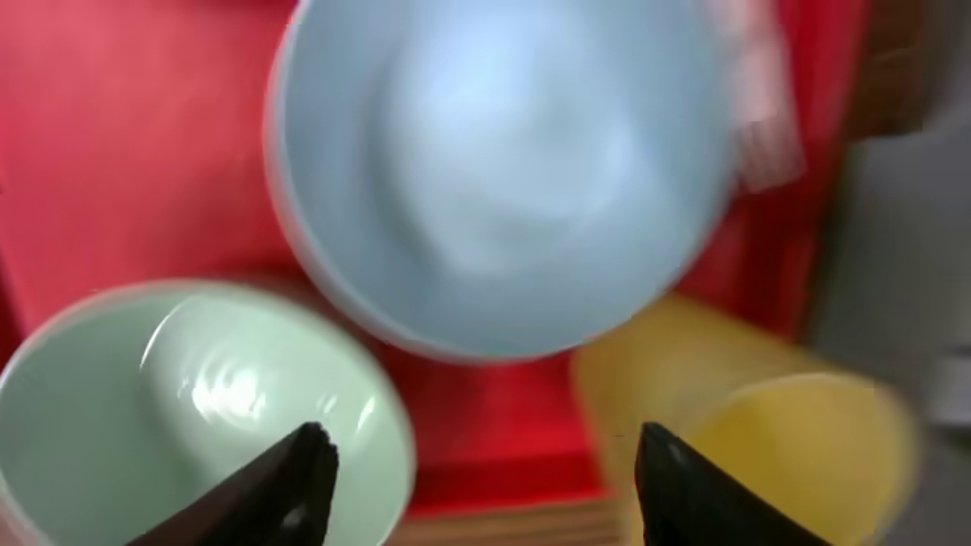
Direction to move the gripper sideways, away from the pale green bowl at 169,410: right.
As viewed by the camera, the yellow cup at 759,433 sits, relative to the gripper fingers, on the right.
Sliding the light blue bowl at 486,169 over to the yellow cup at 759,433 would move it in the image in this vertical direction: down.
